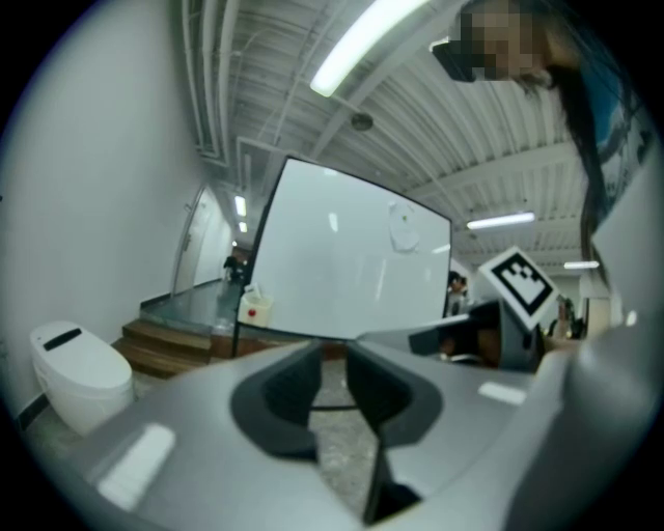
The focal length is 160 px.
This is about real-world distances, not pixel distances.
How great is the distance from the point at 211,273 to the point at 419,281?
4.734 meters

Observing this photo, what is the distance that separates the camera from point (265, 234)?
2.238 feet

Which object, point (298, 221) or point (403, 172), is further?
point (403, 172)

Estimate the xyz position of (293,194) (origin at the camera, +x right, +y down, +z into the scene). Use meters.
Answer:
(-0.204, -0.351, 0.725)

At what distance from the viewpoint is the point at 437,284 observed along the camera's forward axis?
914 mm

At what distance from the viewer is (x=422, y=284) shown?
0.881 metres

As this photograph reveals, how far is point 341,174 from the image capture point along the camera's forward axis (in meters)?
0.792

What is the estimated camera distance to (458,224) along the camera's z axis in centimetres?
281.9

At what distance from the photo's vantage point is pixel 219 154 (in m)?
1.624

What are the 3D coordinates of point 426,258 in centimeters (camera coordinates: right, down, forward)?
(58.5, -3.8, 90.1)

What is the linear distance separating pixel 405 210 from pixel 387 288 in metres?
0.494

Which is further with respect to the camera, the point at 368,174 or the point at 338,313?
the point at 368,174

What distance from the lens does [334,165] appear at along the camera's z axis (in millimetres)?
2145

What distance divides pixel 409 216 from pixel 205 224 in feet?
11.688

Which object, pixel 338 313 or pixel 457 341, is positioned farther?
pixel 338 313

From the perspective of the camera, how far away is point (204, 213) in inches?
95.59

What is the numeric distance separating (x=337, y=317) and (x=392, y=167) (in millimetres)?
2256

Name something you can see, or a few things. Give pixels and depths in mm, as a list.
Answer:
- whiteboard (342, 271): 759 mm
